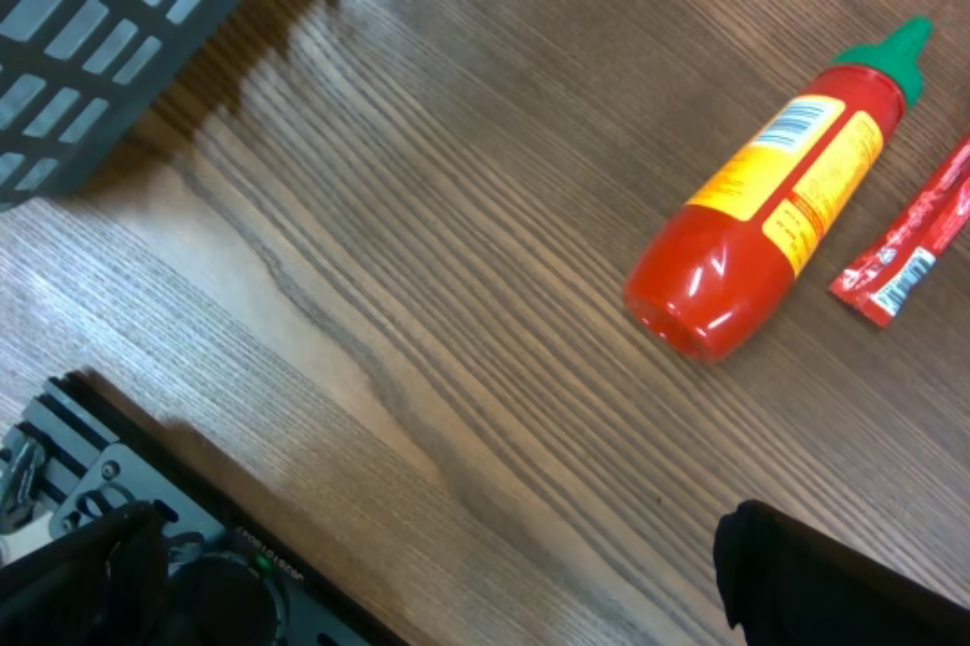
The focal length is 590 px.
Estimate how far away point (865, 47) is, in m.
0.262
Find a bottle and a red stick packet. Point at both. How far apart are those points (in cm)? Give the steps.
Bottle: at (728, 254), depth ≈ 25.0 cm
Red stick packet: at (885, 272), depth ≈ 28.8 cm
Offset in the image plane ≈ 9.7 cm
Depth offset = 28.8 - 25.0 = 3.8 cm
Straight-line distance = √(offset in the image plane² + depth offset²) = √(9.7² + 3.8²) = 10.4 cm
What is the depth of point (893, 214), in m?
0.298
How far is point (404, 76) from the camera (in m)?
0.304
